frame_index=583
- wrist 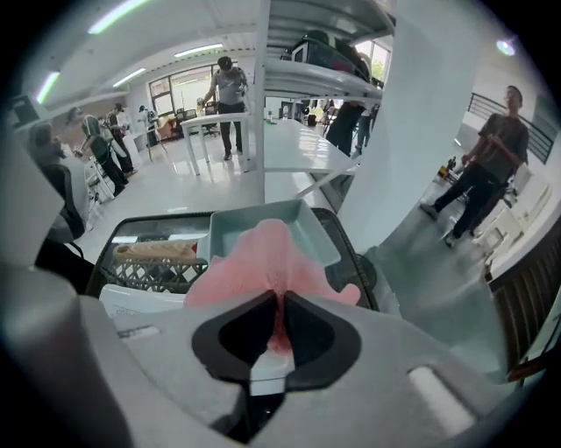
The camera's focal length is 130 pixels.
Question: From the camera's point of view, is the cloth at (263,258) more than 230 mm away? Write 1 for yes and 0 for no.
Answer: 0

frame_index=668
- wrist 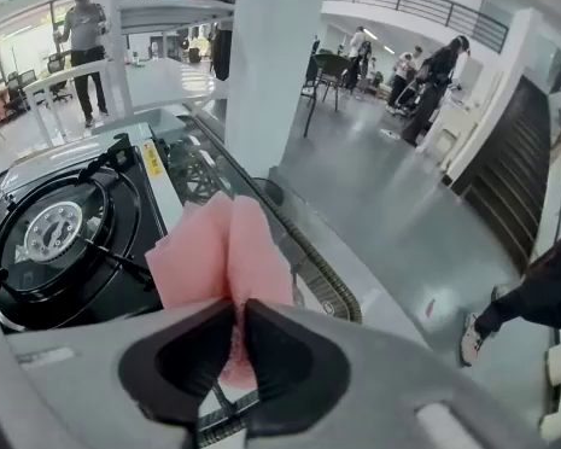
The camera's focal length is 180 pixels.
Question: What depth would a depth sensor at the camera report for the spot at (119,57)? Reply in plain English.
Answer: The spot at (119,57) sits 313 mm from the camera.

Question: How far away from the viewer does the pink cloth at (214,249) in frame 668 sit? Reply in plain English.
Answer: The range from the camera to the pink cloth at (214,249) in frame 668 is 115 mm.

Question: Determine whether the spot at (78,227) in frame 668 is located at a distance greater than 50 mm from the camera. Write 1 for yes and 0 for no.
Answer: 1

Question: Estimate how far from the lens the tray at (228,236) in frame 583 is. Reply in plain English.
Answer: The tray at (228,236) in frame 583 sits 257 mm from the camera.

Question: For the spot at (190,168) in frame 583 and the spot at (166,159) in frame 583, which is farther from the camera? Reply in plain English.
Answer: From the camera's viewpoint, the farther of the spot at (190,168) in frame 583 and the spot at (166,159) in frame 583 is the spot at (166,159) in frame 583.

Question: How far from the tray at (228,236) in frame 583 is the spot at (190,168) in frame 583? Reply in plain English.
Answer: In the real scene, the spot at (190,168) in frame 583 and the tray at (228,236) in frame 583 are separated by 2413 mm, point to point.

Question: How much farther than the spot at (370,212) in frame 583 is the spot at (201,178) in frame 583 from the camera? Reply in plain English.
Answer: The difference in camera distance, the spot at (201,178) in frame 583 minus the spot at (370,212) in frame 583, is 1160 mm.

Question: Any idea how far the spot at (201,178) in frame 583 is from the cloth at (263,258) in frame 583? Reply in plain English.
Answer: The segment joining the spot at (201,178) in frame 583 and the cloth at (263,258) in frame 583 has a length of 2057 mm.

